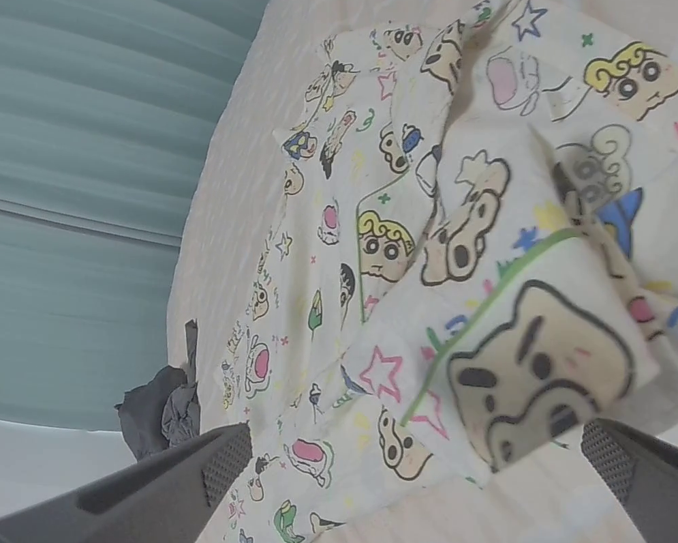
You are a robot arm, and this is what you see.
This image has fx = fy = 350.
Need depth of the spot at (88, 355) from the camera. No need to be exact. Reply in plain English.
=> It's about 1.9 metres away.
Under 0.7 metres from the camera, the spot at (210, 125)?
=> nope
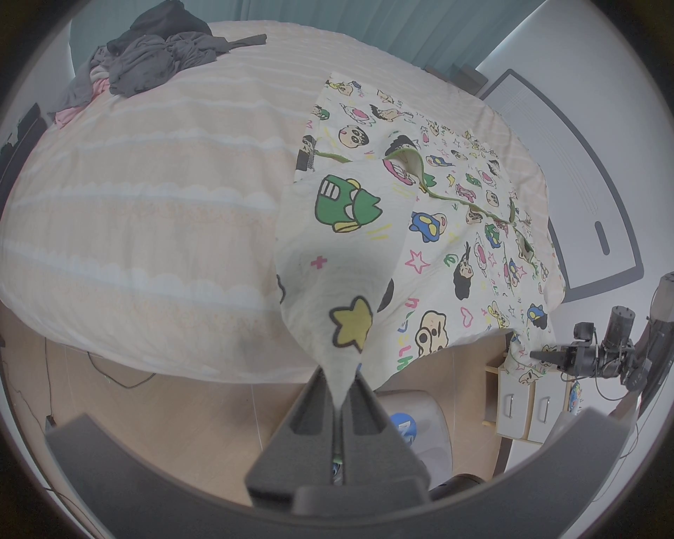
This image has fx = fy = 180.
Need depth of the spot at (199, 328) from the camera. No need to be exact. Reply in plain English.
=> It's about 0.1 metres away.
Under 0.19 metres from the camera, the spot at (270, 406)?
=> nope
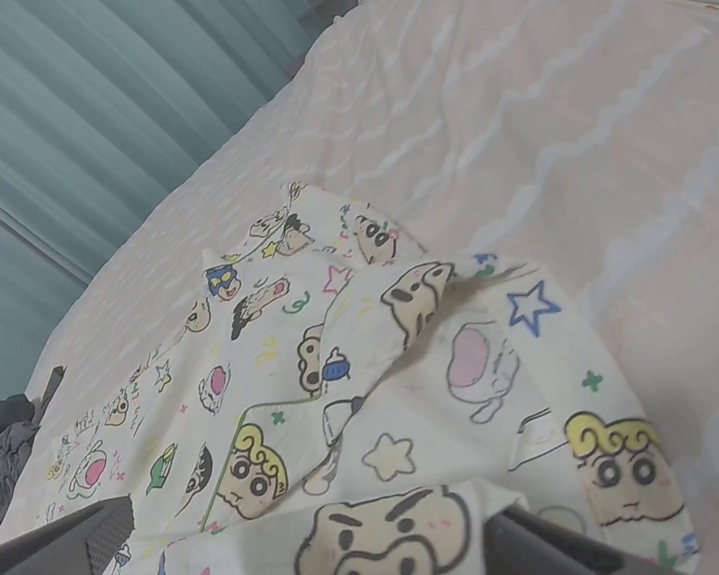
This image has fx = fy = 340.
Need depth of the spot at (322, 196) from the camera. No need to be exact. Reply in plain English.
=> It's about 0.3 metres away.
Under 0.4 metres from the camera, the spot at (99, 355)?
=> nope
